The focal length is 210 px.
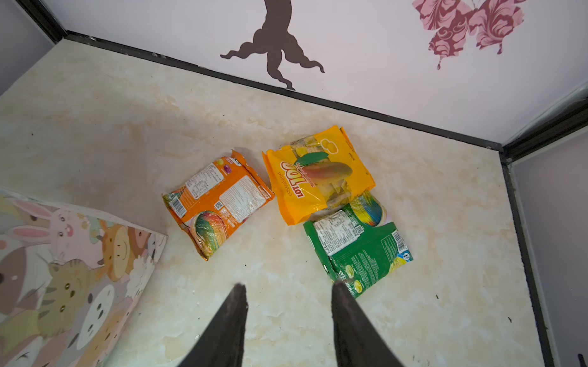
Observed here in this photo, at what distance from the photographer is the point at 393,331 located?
1.141 feet

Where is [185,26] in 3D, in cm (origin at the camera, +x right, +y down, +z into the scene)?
(-24.8, -33.6, 46.0)

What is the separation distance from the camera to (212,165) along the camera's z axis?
38.4cm

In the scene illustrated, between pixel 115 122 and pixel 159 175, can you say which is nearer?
pixel 159 175

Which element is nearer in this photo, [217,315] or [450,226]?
[217,315]

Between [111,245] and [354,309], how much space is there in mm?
261

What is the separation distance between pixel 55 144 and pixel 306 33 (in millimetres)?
545

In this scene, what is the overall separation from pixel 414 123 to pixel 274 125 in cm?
35.3

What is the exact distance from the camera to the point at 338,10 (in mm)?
380

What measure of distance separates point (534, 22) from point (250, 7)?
483mm

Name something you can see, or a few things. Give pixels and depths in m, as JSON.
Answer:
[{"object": "loose orange packet", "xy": [219, 202], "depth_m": 0.360}, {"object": "green packet", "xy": [357, 251], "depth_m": 0.352}, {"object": "marbled tabletop", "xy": [124, 130], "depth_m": 0.430}, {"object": "yellow mango packet", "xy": [317, 176], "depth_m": 0.363}]

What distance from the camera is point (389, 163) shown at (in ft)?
1.515

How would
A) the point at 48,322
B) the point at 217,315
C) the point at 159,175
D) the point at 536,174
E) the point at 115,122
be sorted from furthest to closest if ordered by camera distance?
1. the point at 536,174
2. the point at 115,122
3. the point at 159,175
4. the point at 48,322
5. the point at 217,315

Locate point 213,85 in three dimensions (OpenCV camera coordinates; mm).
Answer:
(-194, -223, 495)

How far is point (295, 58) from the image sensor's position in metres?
0.473

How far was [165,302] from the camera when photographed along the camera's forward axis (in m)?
0.330

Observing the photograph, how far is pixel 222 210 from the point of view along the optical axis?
35.9 cm

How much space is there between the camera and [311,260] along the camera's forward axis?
0.374 meters
